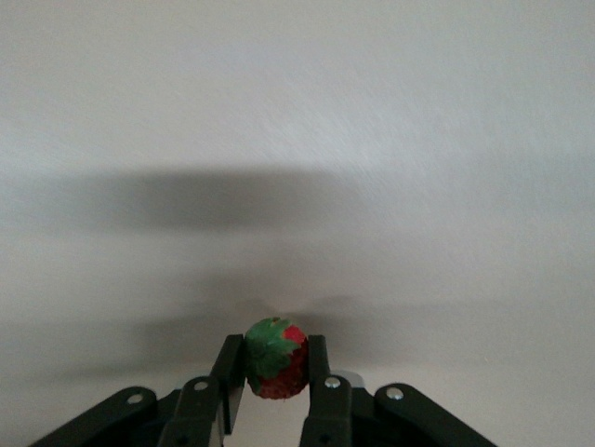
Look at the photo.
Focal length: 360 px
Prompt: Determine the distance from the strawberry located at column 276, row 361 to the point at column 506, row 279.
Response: About 123 millimetres.

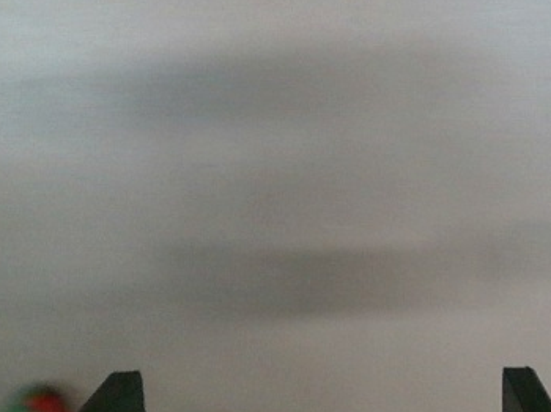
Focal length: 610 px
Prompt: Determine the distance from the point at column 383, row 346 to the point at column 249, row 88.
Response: About 130 millimetres.

